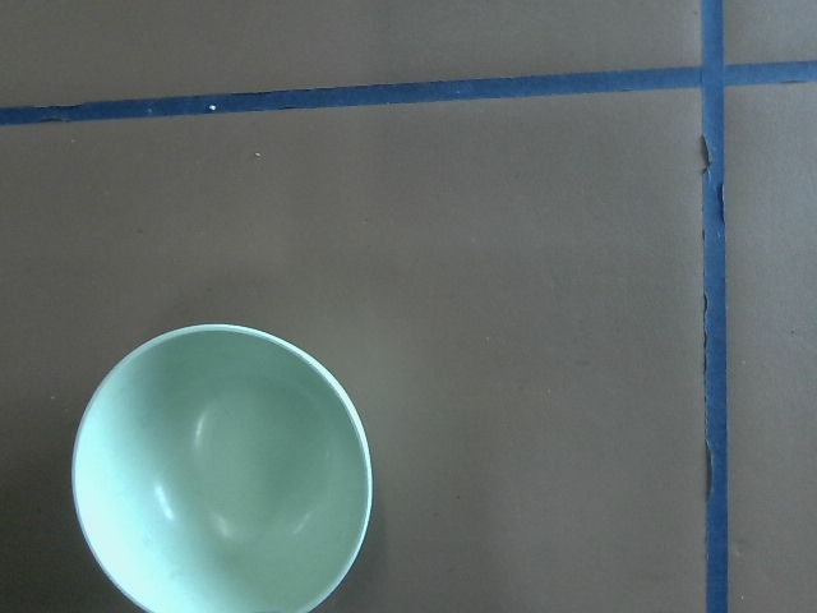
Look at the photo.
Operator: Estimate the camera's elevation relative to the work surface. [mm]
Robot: ~302 mm
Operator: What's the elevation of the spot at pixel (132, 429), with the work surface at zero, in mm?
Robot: ~37 mm
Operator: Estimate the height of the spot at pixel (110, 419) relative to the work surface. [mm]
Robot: ~46 mm
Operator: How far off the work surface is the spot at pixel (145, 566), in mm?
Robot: ~43 mm
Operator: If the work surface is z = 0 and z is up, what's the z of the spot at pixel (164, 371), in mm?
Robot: ~40 mm
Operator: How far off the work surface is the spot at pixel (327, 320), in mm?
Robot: ~0 mm
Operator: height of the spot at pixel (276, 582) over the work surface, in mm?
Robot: ~35 mm
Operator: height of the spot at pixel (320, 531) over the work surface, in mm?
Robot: ~25 mm
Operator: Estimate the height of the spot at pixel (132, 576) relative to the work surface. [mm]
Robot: ~50 mm
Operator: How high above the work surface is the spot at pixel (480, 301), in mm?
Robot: ~0 mm
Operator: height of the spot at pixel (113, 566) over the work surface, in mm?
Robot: ~54 mm
